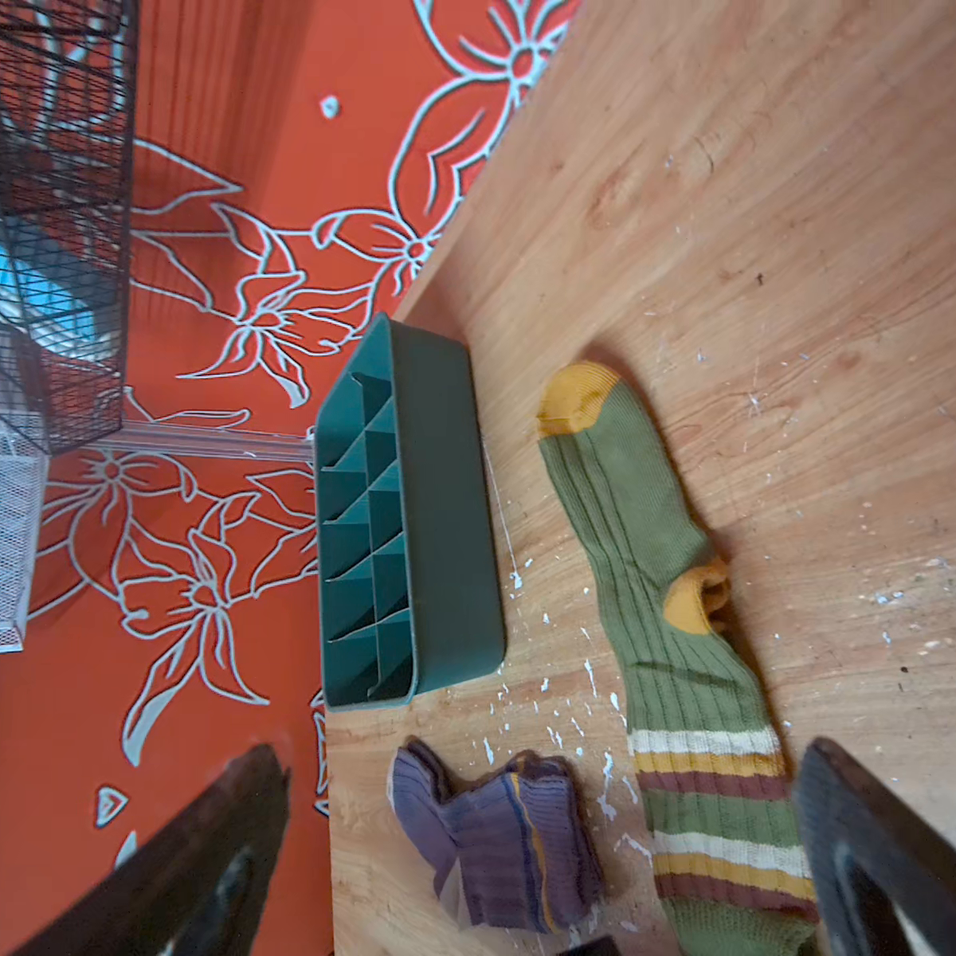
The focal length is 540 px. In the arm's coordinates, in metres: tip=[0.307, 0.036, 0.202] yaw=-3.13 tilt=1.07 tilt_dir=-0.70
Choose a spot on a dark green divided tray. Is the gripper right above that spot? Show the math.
Dark green divided tray: pixel (410, 396)
Going straight down, the gripper lands at: (936, 645)
Gap right in the image: about -0.332 m
Gap up in the image: about 0.152 m
Image right, in the arm's axes = (cos(yaw), sin(yaw)) = (cos(-3.13), sin(-3.13)) = (-1.000, -0.012)
Image up, in the arm's axes = (-sin(yaw), cos(yaw)) = (0.012, -1.000)
Move = gap right * image right + gap up * image up = -0.332 * (-1.000, -0.012) + 0.152 * (0.012, -1.000) = (0.334, -0.148) m
New position = tip + move = (0.307, 0.036) + (0.334, -0.148) = (0.641, -0.112) m
Length of the move = sqrt(0.334^2 + (-0.148)^2) = 0.365 m
Lined up (within 0.02 m)? 0.365 >= 0.02, so no
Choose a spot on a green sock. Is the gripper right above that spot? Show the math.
Green sock: pixel (729, 861)
Going straight down, the gripper lands at: (936, 645)
Gap right in the image: about -0.093 m
Gap up in the image: about -0.107 m
Image right, in the arm's axes = (cos(yaw), sin(yaw)) = (cos(-3.13), sin(-3.13)) = (-1.000, -0.012)
Image up, in the arm's axes = (-sin(yaw), cos(yaw)) = (0.012, -1.000)
Move = gap right * image right + gap up * image up = -0.093 * (-1.000, -0.012) + (-0.107) * (0.012, -1.000) = (0.092, 0.108) m
New position = tip + move = (0.307, 0.036) + (0.092, 0.108) = (0.399, 0.144) m
Length of the move = sqrt(0.092^2 + 0.108^2) = 0.142 m
Lined up (within 0.02 m)? 0.142 >= 0.02, so no
